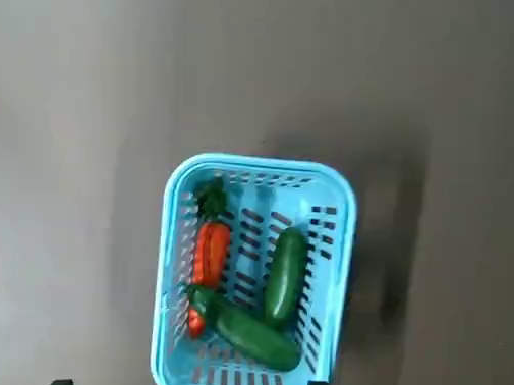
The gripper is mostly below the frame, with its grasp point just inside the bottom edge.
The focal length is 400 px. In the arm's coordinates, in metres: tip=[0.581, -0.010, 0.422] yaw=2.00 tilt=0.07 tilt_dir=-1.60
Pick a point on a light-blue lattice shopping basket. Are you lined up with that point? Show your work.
Light-blue lattice shopping basket: pixel (337, 266)
Going straight down, the gripper lands at: (227, 259)
Error right in the image ~ 0.122 m
Error up in the image ~ 0.009 m
Image right, in the arm's axes = (cos(yaw), sin(yaw)) = (cos(2.00), sin(2.00)) = (-0.416, 0.909)
Image up, in the arm's axes = (-sin(yaw), cos(yaw)) = (-0.909, -0.416)
Move = error right * image right + error up * image up = 0.122 * (-0.416, 0.909) + 0.009 * (-0.909, -0.416) = (-0.059, 0.107) m
Target = tip + move = (0.581, -0.010) + (-0.059, 0.107) = (0.522, 0.097) m
Length of the move = sqrt((-0.059)**2 + 0.107**2) = 0.122 m
Lined up (within 0.02 m)? 0.122 >= 0.02, so no
